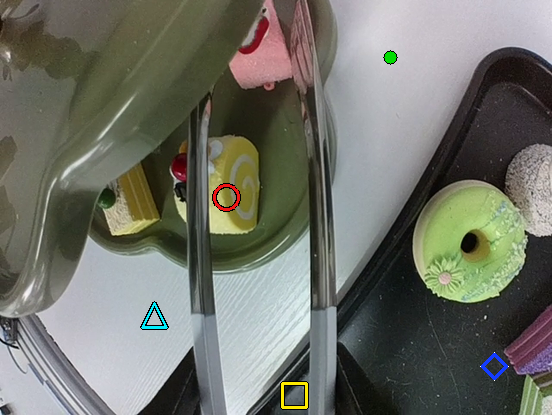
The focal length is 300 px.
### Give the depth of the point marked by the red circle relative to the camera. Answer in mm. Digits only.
161

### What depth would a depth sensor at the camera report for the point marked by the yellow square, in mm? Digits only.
194

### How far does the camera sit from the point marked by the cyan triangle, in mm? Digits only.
235

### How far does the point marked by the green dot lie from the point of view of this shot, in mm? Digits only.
166

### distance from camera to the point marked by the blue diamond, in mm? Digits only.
146

